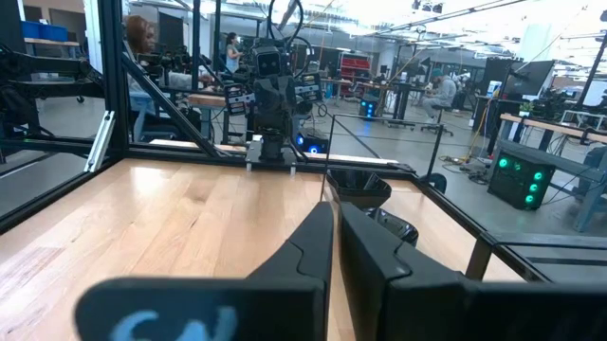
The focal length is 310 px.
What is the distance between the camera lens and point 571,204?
2.908m

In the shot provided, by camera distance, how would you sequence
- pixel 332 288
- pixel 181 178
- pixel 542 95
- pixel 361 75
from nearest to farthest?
pixel 332 288, pixel 181 178, pixel 542 95, pixel 361 75

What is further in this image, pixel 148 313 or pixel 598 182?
pixel 598 182

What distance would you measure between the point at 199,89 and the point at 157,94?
5.071ft

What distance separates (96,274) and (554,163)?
331.1 cm

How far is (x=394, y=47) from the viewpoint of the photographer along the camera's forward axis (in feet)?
14.118

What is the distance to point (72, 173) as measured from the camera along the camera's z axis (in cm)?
62.2

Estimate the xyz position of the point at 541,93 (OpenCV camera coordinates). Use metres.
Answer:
(2.577, -0.864, 3.283)

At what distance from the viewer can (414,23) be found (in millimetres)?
4177

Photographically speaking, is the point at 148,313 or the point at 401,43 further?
the point at 401,43

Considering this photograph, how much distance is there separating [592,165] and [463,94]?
81.06 inches

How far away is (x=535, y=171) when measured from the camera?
2.617 metres

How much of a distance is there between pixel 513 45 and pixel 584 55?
812 millimetres

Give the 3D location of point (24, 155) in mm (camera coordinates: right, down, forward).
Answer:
(-660, -43, 730)

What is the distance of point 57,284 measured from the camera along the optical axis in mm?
330

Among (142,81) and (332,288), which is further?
(142,81)

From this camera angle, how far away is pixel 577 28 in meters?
3.528

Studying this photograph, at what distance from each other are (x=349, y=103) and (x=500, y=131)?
1.875m

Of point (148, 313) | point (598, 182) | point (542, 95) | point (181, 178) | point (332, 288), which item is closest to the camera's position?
point (148, 313)

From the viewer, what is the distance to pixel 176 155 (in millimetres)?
738

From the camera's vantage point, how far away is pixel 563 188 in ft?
9.151

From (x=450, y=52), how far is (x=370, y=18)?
1.212 m

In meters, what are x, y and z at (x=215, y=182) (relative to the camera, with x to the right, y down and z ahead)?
(-0.177, 0.018, 0.643)
